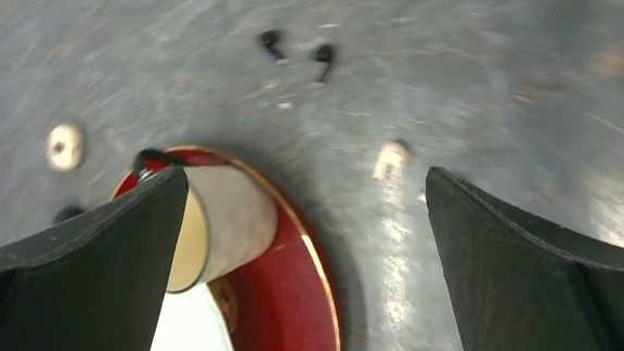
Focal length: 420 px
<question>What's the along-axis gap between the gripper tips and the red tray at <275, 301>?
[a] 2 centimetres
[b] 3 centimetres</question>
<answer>[b] 3 centimetres</answer>
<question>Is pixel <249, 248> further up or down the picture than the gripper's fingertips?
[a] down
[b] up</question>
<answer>[a] down</answer>
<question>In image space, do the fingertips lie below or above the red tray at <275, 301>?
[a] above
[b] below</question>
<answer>[a] above</answer>
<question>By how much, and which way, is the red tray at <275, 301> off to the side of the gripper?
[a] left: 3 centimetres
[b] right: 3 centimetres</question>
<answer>[a] left: 3 centimetres</answer>
